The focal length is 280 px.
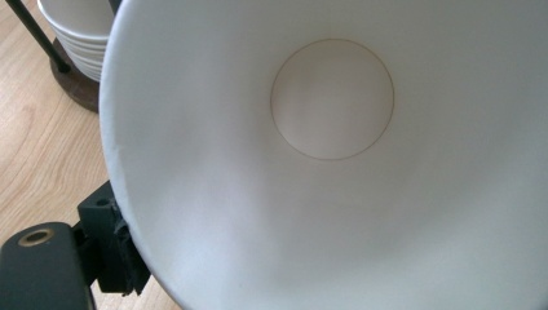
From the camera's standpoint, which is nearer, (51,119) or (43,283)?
(43,283)

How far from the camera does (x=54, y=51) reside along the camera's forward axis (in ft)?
0.63

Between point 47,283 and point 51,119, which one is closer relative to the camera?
point 47,283

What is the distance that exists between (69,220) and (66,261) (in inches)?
6.04

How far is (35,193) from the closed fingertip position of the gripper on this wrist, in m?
0.18

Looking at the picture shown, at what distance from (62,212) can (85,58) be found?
0.331 feet

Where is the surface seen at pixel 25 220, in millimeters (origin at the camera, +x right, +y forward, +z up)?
(-153, 171, -40)

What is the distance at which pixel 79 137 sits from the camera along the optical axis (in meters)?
0.20

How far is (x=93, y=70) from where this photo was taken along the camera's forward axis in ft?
0.63

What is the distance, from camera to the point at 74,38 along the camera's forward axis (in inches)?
6.57

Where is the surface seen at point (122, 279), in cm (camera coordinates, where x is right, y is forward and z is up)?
(-3.6, 6.5, -2.9)

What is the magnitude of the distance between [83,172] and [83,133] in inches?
1.18

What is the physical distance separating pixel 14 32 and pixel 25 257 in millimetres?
261

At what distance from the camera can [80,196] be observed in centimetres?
18.2

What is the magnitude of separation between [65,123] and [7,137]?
0.04 metres

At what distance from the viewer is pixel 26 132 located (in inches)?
7.60

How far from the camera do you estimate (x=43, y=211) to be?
17.5cm

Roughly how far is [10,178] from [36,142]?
2.7 centimetres

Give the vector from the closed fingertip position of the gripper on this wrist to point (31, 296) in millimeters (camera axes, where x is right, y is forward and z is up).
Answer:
(-49, -68, -15)

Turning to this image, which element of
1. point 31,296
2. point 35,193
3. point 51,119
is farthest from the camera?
point 51,119

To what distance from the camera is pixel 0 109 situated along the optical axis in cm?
19.7

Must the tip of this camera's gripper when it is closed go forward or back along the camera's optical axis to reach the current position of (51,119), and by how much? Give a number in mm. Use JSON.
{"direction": "forward", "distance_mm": 86}

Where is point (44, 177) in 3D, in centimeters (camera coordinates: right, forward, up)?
(-15.1, 18.3, -1.5)

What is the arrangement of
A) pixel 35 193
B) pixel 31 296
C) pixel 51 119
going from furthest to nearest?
pixel 51 119 > pixel 35 193 > pixel 31 296

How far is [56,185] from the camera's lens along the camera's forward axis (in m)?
0.18
